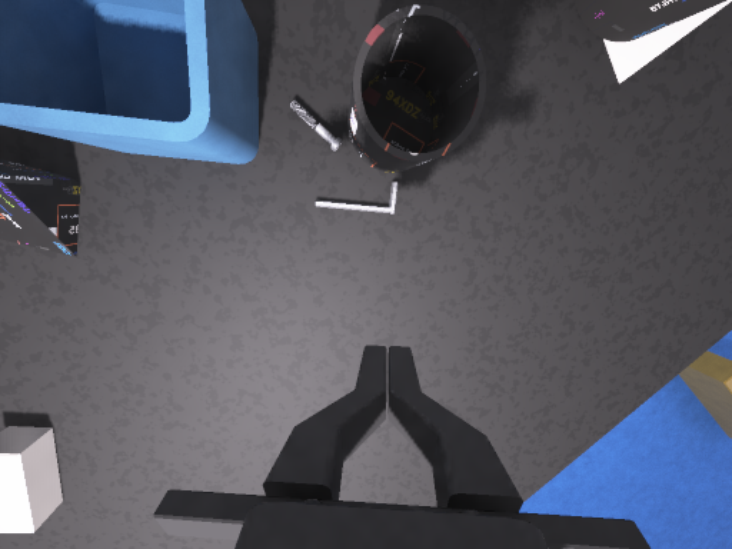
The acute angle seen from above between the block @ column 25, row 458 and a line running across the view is 81 degrees.
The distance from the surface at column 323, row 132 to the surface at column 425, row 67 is 7cm.
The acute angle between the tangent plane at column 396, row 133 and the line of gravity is 90 degrees.
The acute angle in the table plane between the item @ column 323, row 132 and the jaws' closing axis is 41 degrees.
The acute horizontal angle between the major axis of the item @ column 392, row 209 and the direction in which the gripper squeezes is 5 degrees.
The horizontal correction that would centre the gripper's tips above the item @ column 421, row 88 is 12cm.
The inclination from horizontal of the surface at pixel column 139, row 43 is 0 degrees.
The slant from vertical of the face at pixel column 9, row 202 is 48 degrees.
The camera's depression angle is 74 degrees.
